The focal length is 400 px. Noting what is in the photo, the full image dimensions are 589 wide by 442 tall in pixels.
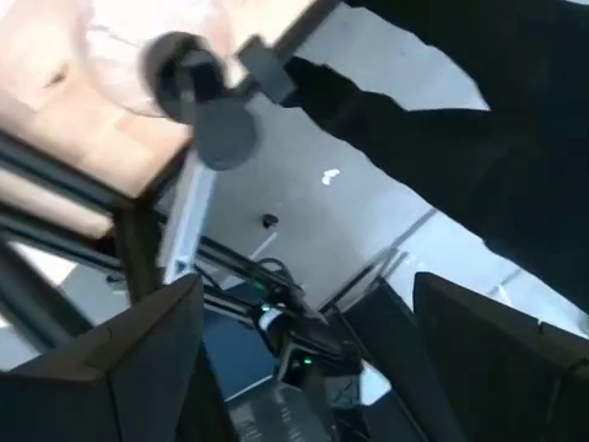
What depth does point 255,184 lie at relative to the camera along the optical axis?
1470mm

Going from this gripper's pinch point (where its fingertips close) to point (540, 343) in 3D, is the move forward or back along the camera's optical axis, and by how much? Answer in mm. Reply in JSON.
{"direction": "back", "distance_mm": 41}

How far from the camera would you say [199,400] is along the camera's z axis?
8.46 inches

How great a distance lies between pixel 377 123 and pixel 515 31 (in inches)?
12.76

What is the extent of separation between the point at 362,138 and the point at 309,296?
4.325 feet

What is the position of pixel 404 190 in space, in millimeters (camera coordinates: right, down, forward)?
(526, -144, 1943)

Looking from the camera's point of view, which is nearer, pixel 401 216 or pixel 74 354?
pixel 74 354

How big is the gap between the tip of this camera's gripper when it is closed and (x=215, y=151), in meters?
0.053

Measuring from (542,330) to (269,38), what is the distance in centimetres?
31.4

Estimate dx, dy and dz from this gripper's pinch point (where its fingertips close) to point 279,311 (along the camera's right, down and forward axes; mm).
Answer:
(-25, 94, 393)

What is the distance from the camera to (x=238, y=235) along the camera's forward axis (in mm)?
1591

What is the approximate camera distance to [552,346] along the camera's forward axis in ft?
0.221

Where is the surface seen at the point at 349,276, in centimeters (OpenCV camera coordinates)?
(29.4, 30.4, 218.0)

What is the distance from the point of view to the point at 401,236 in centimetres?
217.7

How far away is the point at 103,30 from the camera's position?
0.543 ft

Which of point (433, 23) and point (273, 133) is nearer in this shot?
point (433, 23)

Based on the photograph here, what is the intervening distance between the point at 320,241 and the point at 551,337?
1.801 m

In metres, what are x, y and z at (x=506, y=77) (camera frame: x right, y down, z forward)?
(0.351, -0.237, 0.675)

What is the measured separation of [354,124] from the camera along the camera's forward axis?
0.981 m

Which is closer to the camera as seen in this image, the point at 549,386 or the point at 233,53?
the point at 549,386

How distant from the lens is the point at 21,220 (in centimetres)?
30.1

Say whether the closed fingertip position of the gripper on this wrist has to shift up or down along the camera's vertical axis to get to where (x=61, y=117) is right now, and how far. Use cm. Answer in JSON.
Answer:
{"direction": "up", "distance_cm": 9.8}

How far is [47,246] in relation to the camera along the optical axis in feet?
1.054

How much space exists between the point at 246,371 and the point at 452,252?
1638mm

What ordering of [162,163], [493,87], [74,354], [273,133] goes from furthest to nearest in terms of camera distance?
[273,133] > [493,87] > [162,163] > [74,354]

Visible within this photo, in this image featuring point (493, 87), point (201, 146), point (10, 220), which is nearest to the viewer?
point (201, 146)

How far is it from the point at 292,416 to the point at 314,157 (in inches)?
36.56
